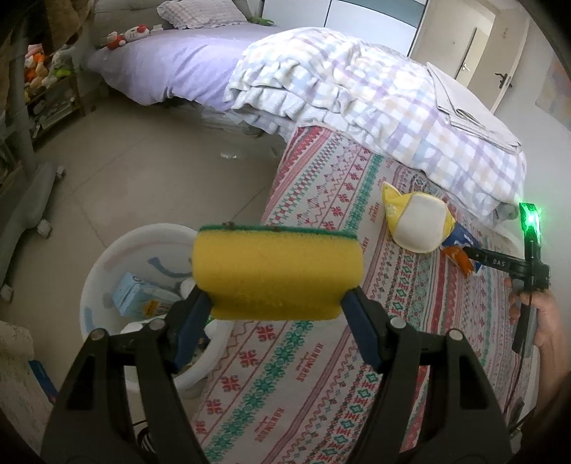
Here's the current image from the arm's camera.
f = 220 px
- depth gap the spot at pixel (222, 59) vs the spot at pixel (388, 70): 4.9 inches
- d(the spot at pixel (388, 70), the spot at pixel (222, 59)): 16.2 inches
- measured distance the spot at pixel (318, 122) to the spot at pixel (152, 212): 20.2 inches
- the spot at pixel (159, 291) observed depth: 10.0 inches
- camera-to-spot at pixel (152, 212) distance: 22.7 inches
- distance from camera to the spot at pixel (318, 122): 14.3 inches
